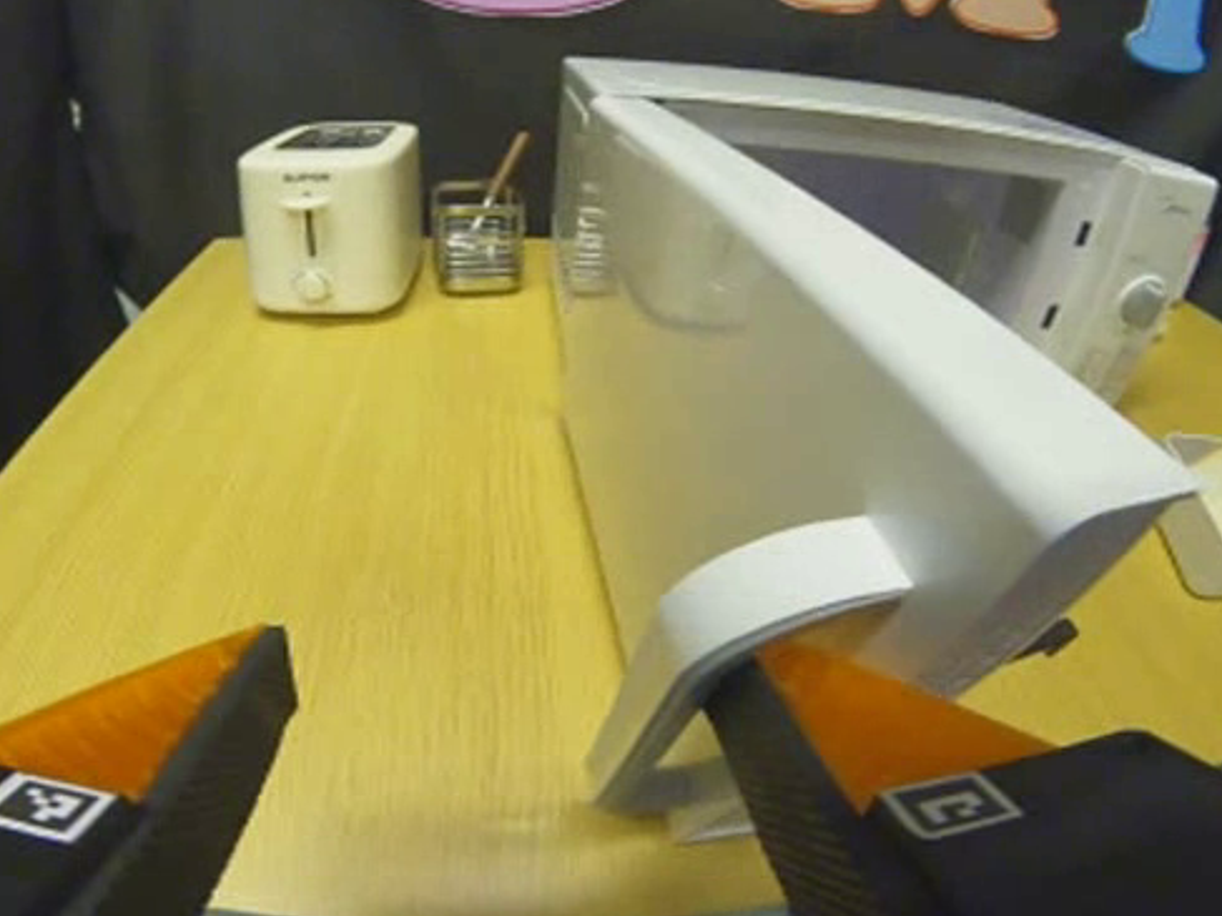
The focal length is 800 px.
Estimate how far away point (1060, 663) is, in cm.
29.3
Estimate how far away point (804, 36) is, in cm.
71.3
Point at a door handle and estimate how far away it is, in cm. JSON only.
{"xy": [738, 636], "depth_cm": 11.8}
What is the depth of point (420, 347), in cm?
56.9
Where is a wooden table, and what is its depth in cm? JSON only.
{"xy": [299, 535], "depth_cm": 37.4}
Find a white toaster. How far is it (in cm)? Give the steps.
Pixel: (327, 214)
Opposite edges: (241, 223), (419, 217)
Span in pixels = √((419 − 241)² + (223 − 217)²) = 178 px
True span ≈ 13.4 cm
Distance = focal length × true span / span in pixels = 800 × 13.4 / 178 = 60.2 cm
